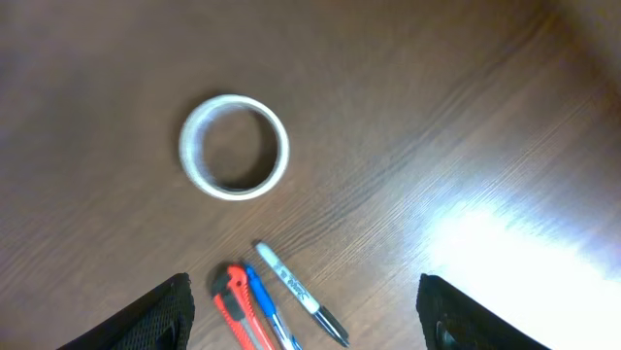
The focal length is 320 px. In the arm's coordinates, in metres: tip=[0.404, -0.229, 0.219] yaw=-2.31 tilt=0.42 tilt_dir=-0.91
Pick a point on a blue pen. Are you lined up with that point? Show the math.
Blue pen: pixel (262, 293)
Going straight down, the gripper lands at: (291, 205)
Offset right in the picture ~ -0.027 m
Offset up in the picture ~ -0.084 m
Picture right, in the arm's axes = (cos(yaw), sin(yaw)) = (cos(-2.31), sin(-2.31)) = (-0.674, -0.739)
Picture up, in the arm's axes = (-sin(yaw), cos(yaw)) = (0.739, -0.674)
Move = offset right * picture right + offset up * picture up = -0.027 * (-0.674, -0.739) + (-0.084) * (0.739, -0.674) = (-0.044, 0.077) m
New position = tip + move = (0.404, -0.229) + (-0.044, 0.077) = (0.360, -0.152) m
Distance to move = sqrt((-0.044)**2 + 0.077**2) = 0.089 m
Lined up (within 0.02 m)? 0.089 >= 0.02, so no
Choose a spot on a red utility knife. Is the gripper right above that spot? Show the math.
Red utility knife: pixel (229, 286)
Going straight down, the gripper lands at: (291, 205)
Offset right in the picture ~ -0.060 m
Offset up in the picture ~ -0.079 m
Picture right, in the arm's axes = (cos(yaw), sin(yaw)) = (cos(-2.31), sin(-2.31)) = (-0.674, -0.739)
Picture up, in the arm's axes = (-sin(yaw), cos(yaw)) = (0.739, -0.674)
Move = offset right * picture right + offset up * picture up = -0.060 * (-0.674, -0.739) + (-0.079) * (0.739, -0.674) = (-0.018, 0.098) m
New position = tip + move = (0.404, -0.229) + (-0.018, 0.098) = (0.386, -0.131) m
Distance to move = sqrt((-0.018)**2 + 0.098**2) = 0.100 m
Lined up (within 0.02 m)? 0.100 >= 0.02, so no
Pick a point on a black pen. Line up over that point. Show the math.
Black pen: pixel (315, 309)
Going straight down, the gripper lands at: (291, 205)
Offset right in the picture ~ 0.024 m
Offset up in the picture ~ -0.101 m
Picture right, in the arm's axes = (cos(yaw), sin(yaw)) = (cos(-2.31), sin(-2.31)) = (-0.674, -0.739)
Picture up, in the arm's axes = (-sin(yaw), cos(yaw)) = (0.739, -0.674)
Move = offset right * picture right + offset up * picture up = 0.024 * (-0.674, -0.739) + (-0.101) * (0.739, -0.674) = (-0.091, 0.050) m
New position = tip + move = (0.404, -0.229) + (-0.091, 0.050) = (0.313, -0.179) m
Distance to move = sqrt((-0.091)**2 + 0.050**2) = 0.104 m
Lined up to begin with (within 0.02 m)? 0.104 >= 0.02, so no
